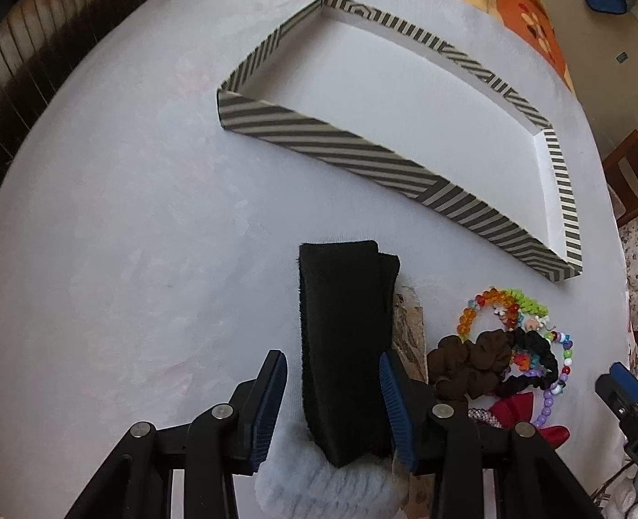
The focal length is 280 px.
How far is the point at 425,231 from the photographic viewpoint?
0.19 meters

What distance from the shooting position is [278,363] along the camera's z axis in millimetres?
105

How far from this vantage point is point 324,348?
0.383 feet

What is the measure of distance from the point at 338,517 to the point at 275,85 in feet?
0.94

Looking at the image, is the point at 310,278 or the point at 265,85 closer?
the point at 310,278

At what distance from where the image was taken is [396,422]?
0.08 metres

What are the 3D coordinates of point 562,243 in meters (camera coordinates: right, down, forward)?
(0.246, -0.023, 0.209)

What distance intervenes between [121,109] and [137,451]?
23.2cm

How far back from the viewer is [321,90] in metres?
0.20

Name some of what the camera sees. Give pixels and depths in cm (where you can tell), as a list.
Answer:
- pale fluffy band (328,487)
- black fabric band (345,344)
- brown scrunchie (469,358): 14.2 cm
- rainbow bead bracelet (494,298)

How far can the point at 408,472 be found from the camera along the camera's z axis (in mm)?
105

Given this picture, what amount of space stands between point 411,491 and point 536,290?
206 millimetres

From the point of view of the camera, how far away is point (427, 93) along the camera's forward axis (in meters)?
0.24

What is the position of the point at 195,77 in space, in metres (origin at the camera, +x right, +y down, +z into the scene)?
(-0.103, -0.152, 0.183)

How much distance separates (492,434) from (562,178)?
0.32m

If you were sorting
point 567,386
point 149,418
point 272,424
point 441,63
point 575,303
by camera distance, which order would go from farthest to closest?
point 441,63, point 575,303, point 567,386, point 149,418, point 272,424

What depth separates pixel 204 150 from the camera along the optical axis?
0.17 metres

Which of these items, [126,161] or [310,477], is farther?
[126,161]
